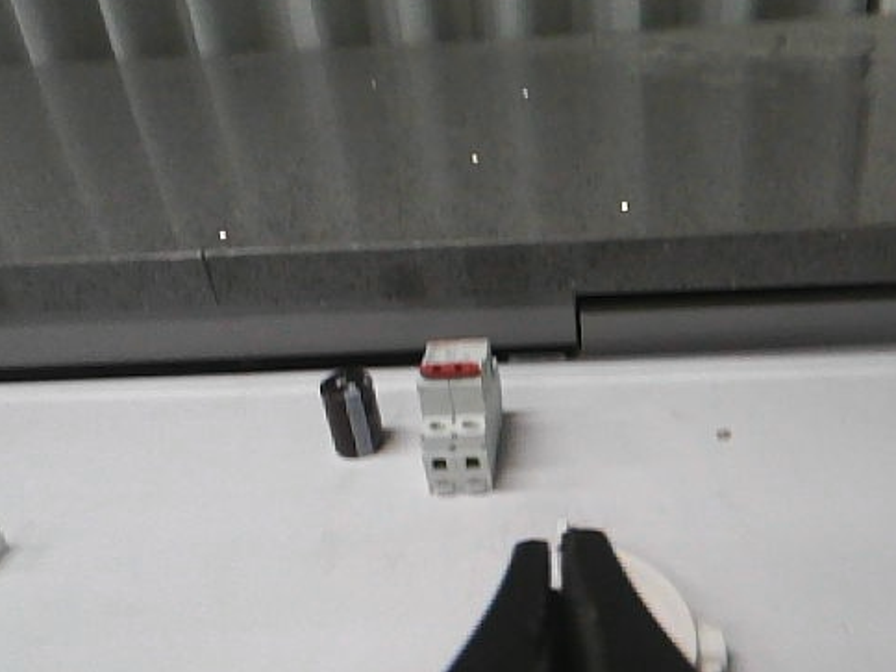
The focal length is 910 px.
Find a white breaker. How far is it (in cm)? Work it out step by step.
Position in the image: (460, 374)
Edge pixels: (459, 339), (459, 491)
Size in pixels = 491 - 339 = 152 px
True size ~ 8.3 cm
Distance from the camera = focal length * true size / size in pixels = 910 * 8.3 / 152 = 49.7 cm
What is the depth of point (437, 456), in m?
0.48
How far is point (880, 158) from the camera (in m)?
0.63
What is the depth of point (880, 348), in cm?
59.2
